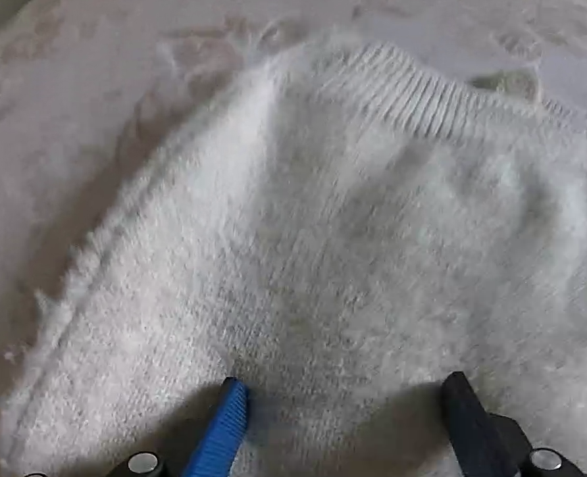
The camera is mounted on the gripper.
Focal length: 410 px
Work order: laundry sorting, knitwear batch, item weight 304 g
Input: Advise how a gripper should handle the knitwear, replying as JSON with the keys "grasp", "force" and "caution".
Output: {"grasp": "pinch a fold of the fabric between the fingers", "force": "gentle", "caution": "avoid snagging or stretching the knit"}
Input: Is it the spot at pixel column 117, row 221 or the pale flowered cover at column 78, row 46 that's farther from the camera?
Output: the pale flowered cover at column 78, row 46
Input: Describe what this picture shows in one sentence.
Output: A light grey knitted garment with a ribbed edge lies on a pale, faintly patterned fabric, with two gripper fingers, one of them partly blue, reaching in from the bottom.
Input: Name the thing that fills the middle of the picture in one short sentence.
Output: It is a light grey knitted garment.
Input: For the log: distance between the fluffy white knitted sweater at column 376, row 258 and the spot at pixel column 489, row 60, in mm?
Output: around 238 mm
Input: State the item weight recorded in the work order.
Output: 304 g
